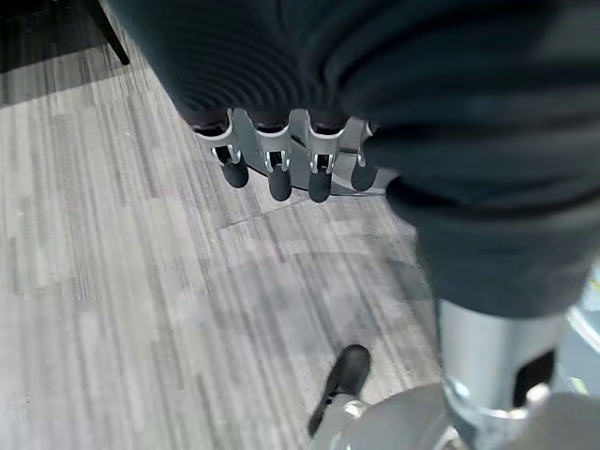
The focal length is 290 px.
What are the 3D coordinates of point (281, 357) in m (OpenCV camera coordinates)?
(-0.048, 0.213, 0.541)

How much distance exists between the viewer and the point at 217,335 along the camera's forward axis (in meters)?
0.55

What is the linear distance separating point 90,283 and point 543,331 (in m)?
0.69

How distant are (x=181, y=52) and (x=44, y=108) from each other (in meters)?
0.92

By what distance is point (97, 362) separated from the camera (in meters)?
0.53

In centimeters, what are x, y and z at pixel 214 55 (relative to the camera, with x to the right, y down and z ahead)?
(-2.1, -4.1, 6.5)

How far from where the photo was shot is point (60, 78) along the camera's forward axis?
28.87 inches

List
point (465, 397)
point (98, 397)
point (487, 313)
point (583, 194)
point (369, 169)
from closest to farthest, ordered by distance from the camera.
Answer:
1. point (583, 194)
2. point (487, 313)
3. point (465, 397)
4. point (369, 169)
5. point (98, 397)

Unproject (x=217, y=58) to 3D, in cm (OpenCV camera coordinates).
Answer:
(-2.0, -4.1, 6.6)

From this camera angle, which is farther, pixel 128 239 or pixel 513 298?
pixel 128 239

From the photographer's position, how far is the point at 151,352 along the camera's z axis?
0.54 metres

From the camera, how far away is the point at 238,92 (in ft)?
0.26

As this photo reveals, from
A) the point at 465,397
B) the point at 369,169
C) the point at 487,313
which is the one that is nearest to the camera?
the point at 487,313

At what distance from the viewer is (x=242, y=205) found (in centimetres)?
63.6

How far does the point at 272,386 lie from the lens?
0.53 metres

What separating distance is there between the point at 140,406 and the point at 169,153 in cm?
51.5

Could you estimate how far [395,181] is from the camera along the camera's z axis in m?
0.07

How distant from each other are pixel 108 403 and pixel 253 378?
251 millimetres

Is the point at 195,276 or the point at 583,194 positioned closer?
the point at 583,194

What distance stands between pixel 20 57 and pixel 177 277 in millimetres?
769

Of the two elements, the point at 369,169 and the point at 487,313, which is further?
the point at 369,169

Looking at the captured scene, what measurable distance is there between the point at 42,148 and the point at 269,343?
677 millimetres

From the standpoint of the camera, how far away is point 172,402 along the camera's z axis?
512mm
